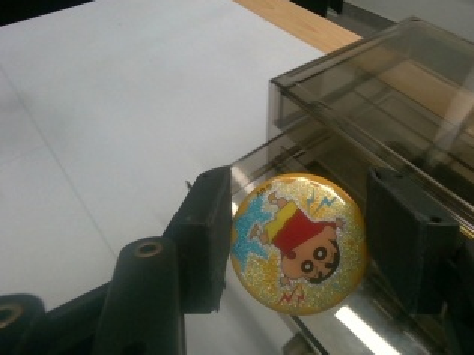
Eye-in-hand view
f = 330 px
Query: Compute the depth of the round badge in camera coordinates. Report lengths in cm. Format: JSON
Result: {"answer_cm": 8.4}
Query: I'd like to know the width of the round badge. Report lengths in cm. Format: JSON
Result: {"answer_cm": 3.4}
